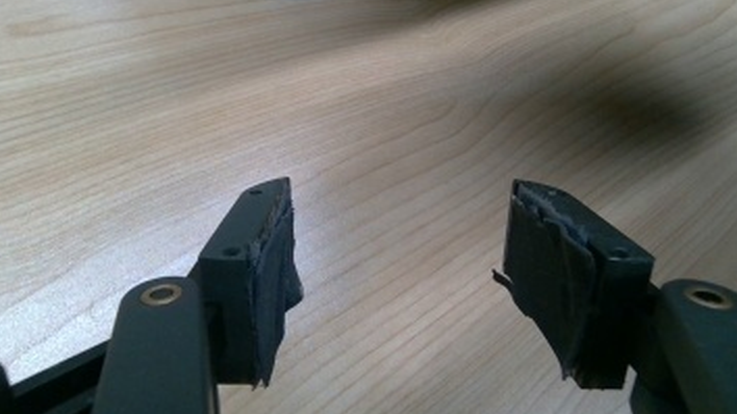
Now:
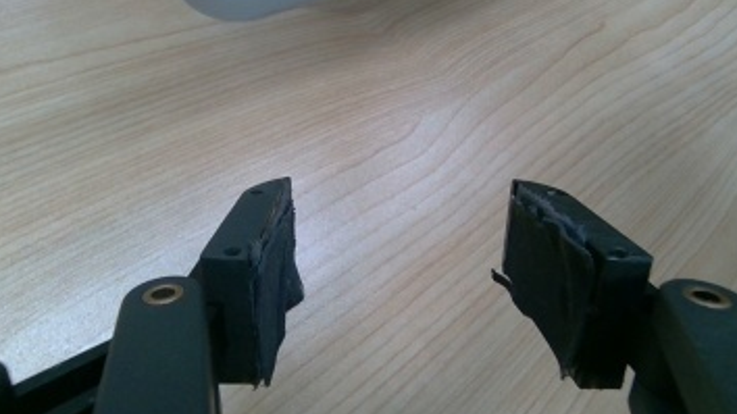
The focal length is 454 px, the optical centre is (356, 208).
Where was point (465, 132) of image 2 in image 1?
[497, 117]
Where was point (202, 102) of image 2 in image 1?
[256, 70]
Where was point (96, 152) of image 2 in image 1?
[159, 106]
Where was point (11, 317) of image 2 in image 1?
[80, 245]
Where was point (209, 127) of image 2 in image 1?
[261, 93]
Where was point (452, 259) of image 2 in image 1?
[480, 232]
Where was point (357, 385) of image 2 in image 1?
[387, 337]
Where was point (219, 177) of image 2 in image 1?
[269, 139]
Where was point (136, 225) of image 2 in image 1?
[193, 175]
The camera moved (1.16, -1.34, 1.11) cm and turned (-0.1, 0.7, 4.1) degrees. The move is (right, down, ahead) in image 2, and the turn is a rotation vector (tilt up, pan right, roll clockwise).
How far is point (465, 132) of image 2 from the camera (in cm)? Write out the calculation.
Match in image 1: (497, 117)
Lens distortion: small
Without the rotation = (497, 117) rotated by (0.1, -0.7, -4.1) degrees = (484, 107)
Parallax in y = 107 − 132 = -25 px
Pixels from centre = 107 − 208 = -101 px
Depth = (focal length × move down − pixels from centre × move ahead) ÷ parallax = (454 × (-1.34) − (-101) × 1.11) ÷ (-25) = (-608.36 − (-112.11)) ÷ (-25) = -496.25 ÷ (-25) = 19.9 cm
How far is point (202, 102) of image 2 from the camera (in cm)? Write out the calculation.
Match in image 1: (256, 70)
Lens distortion: small
Without the rotation = (256, 70) rotated by (0.1, -0.7, -4.1) degrees = (240, 76)
Parallax in x = 240 − 202 = 38 px
Pixels from centre = 240 − 356 = -116 px
Depth = (focal length × move right − pixels from centre × move ahead) ÷ parallax = (454 × 1.16 − (-116) × 1.11) ÷ 38 = (526.64 − (-128.76)) ÷ 38 = 655.4 ÷ 38 = 17.2 cm
